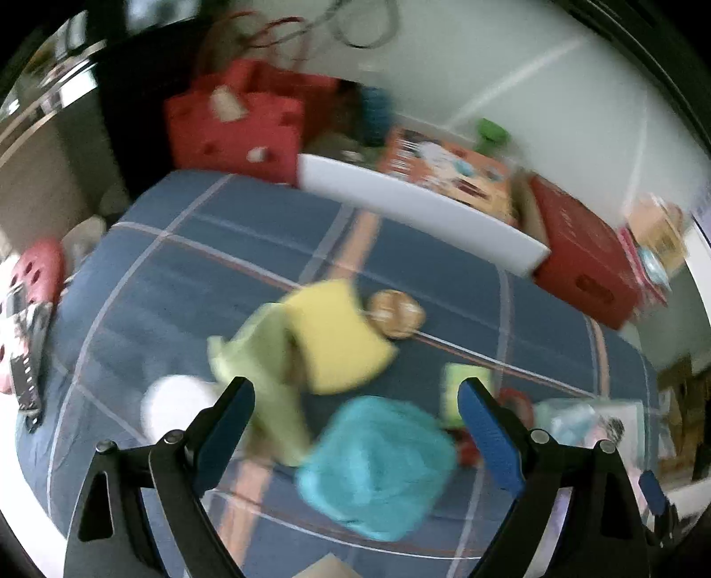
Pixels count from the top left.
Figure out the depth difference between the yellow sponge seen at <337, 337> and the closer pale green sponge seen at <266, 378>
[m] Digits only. 0.041
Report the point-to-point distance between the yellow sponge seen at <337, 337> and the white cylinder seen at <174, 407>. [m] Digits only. 0.142
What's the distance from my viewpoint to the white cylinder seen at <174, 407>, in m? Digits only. 0.122
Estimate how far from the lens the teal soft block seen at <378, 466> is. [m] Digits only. 0.137
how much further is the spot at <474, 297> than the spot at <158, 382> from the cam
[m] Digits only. 0.112
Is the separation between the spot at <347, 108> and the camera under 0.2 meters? no
